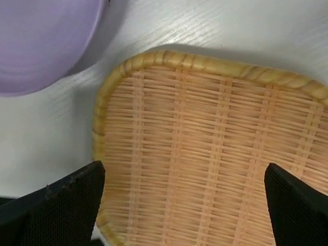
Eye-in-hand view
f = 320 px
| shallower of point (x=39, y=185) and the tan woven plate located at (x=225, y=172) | The tan woven plate located at (x=225, y=172) |
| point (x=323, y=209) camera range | 85 millimeters |
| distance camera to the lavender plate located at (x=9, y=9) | 265 millimeters |
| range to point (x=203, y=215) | 273 millimeters |
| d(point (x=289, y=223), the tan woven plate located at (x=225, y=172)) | 150 millimeters |
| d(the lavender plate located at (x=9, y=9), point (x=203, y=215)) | 231 millimeters |
